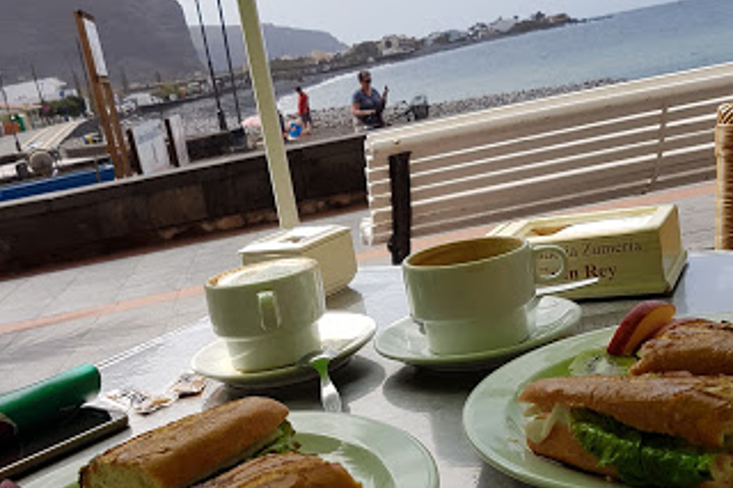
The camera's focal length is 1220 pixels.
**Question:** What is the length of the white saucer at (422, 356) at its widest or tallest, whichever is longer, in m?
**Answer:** 0.143 m

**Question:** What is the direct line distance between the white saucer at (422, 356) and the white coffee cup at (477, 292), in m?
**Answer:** 0.064 m

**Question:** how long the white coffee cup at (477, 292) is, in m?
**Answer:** 0.108 m

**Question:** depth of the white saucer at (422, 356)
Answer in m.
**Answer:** 0.836 m

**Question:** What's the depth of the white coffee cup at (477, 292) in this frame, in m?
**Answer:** 0.801 m

